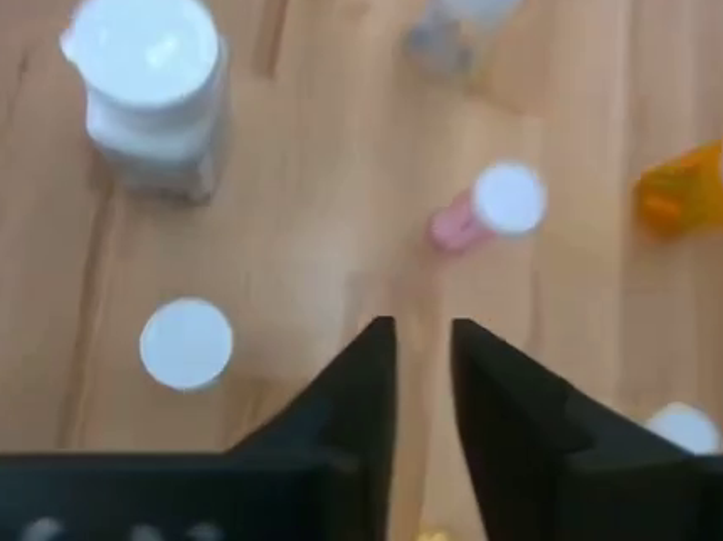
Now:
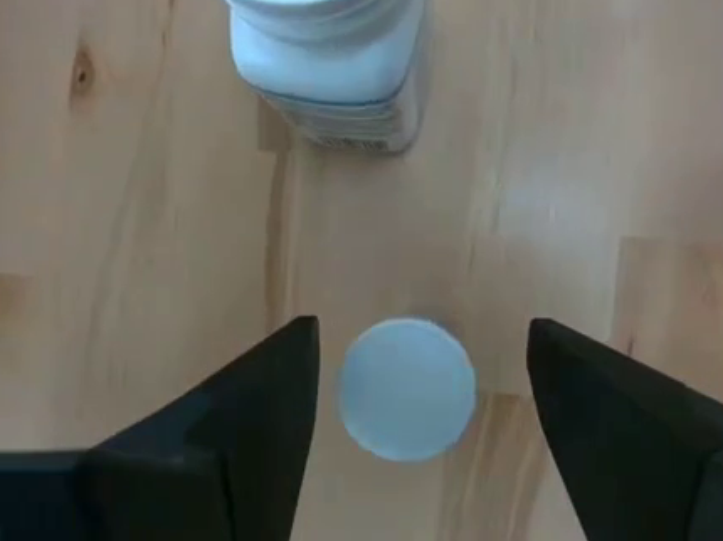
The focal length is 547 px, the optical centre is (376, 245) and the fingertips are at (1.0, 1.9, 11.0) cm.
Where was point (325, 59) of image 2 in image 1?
[154, 135]
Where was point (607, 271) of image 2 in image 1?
[339, 293]
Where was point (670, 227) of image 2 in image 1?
[378, 266]
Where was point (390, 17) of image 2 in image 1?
[199, 112]
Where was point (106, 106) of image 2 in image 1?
out of view
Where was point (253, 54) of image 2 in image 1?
[104, 126]
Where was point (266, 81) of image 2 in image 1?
[113, 145]
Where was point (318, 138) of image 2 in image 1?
[138, 187]
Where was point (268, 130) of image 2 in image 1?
[94, 175]
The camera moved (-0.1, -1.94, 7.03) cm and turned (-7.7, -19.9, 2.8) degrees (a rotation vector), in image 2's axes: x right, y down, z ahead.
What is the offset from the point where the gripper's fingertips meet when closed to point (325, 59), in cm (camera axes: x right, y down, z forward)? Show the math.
Same point in image 1: (154, 135)
Lens distortion: small, but the shift is too small to rely on once the turn is undone
Depth by eye ≈ 9.8 cm
Right of the camera = (x - centre x) · depth / focal length = (325 - 376) · 9.8 / 547 = -0.9 cm
Down from the camera = (y - centre y) · depth / focal length = (59 - 245) · 9.8 / 547 = -3.3 cm
From the fingertips = (right, down, depth) - fingertips = (-0.9, -3.3, 9.8) - (1.0, 1.9, 11.0) = (-1.9, -5.2, -1.2) cm
Between the fingers? no
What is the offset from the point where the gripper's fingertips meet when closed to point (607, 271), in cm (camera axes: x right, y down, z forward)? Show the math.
Same point in image 1: (339, 293)
Lens distortion: small
Without the rotation = (339, 293) rotated by (7.7, 19.9, -2.8) degrees = (534, 216)
Parallax in x = 534 - 607 = -73 px
Pixels from centre = 534 - 376 = 158 px
Depth = (focal length · move right - pixels from centre · move ahead) / parallax = (547 · (-0.1) - 158 · 7.03) / (-73) = (-54.7 - 1110.74) / (-73) = -1165.44 / (-73) = 16.0 cm
Right of the camera = (x - centre x) · depth / focal length = (607 - 376) · 16.0 / 547 = 6.8 cm
Down from the camera = (y - centre y) · depth / focal length = (271 - 245) · 16.0 / 547 = 0.8 cm
From the fingertips = (right, down, depth) - fingertips = (6.8, 0.8, 16.0) - (1.0, 1.9, 11.0) = (5.8, -1.1, 5.0) cm
Between the fingers? no
